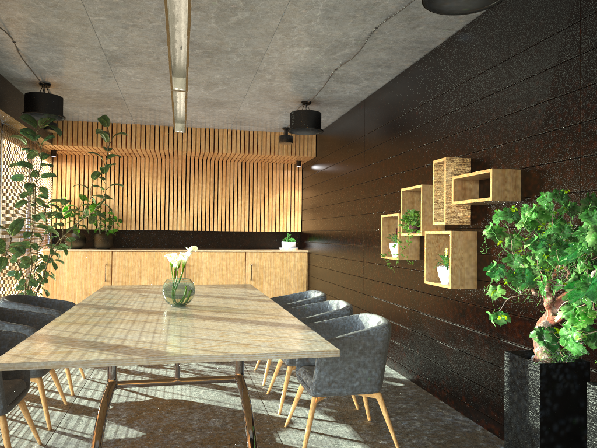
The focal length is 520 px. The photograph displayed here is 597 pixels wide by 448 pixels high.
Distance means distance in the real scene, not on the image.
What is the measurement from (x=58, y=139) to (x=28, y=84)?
223cm

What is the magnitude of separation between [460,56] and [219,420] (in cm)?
388

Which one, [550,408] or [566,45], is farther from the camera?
[566,45]

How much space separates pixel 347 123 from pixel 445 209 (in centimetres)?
381

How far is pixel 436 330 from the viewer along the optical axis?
5.11 meters

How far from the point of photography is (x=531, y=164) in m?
3.75

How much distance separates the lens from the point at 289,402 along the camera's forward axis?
4.88 metres

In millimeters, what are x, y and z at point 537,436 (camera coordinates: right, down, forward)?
(1327, 1181, 2874)

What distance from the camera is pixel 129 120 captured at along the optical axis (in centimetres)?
880

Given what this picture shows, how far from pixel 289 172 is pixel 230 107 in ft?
10.7

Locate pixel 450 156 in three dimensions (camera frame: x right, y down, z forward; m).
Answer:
(1.44, -0.64, 4.88)

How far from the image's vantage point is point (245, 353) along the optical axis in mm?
2842

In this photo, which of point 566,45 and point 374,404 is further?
point 374,404

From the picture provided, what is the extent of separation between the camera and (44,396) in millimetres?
4198

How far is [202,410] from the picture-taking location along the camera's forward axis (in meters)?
4.64

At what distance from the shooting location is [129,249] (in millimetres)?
9533

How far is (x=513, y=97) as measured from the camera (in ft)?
13.0

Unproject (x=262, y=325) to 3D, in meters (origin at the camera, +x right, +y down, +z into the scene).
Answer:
(-0.26, 0.73, 3.72)

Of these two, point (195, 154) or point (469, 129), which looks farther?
point (195, 154)

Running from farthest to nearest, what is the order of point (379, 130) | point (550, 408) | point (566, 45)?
point (379, 130) > point (566, 45) > point (550, 408)

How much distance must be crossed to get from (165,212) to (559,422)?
877 centimetres

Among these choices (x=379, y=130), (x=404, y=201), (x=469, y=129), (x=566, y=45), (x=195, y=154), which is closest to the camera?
(x=566, y=45)

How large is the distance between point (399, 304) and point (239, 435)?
2.61 meters
